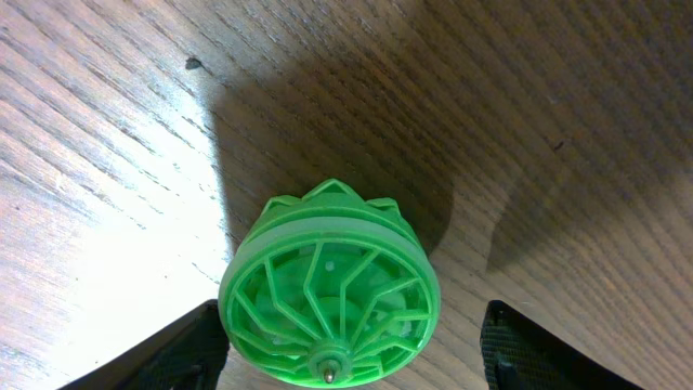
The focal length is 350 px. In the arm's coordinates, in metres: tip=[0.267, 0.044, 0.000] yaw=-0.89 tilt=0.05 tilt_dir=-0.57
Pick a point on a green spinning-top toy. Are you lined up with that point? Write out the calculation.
Green spinning-top toy: pixel (329, 287)
Spot straight below the gripper: (345, 320)
Offset right in the picture ≈ -0.004 m
Offset up in the picture ≈ 0.021 m
Picture right, in the arm's axes = (cos(yaw), sin(yaw)) = (cos(-0.89), sin(-0.89)) = (0.629, -0.777)
Picture up, in the arm's axes = (-sin(yaw), cos(yaw)) = (0.777, 0.629)
Move = offset right · picture right + offset up · picture up = -0.004 · (0.629, -0.777) + 0.021 · (0.777, 0.629) = (0.014, 0.016) m
Target = tip + move = (0.267, 0.044) + (0.014, 0.016) = (0.281, 0.060) m
Distance to move = √(0.014² + 0.016²) = 0.021 m
Lined up (within 0.02 m)? 0.021 ≥ 0.02, so no
